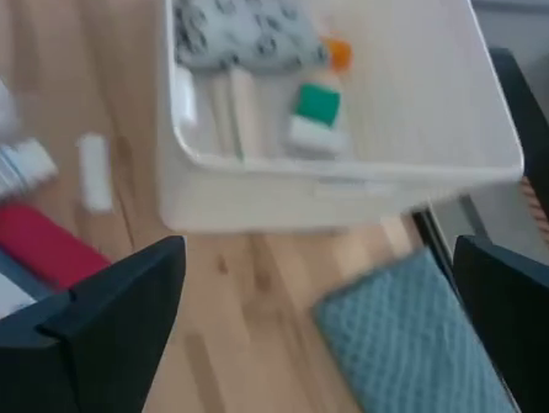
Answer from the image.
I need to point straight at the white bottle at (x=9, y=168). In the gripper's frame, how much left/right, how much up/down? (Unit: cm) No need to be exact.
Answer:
Left by 25 cm; down by 5 cm.
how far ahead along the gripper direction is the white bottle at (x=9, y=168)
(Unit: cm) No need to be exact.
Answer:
23 cm.
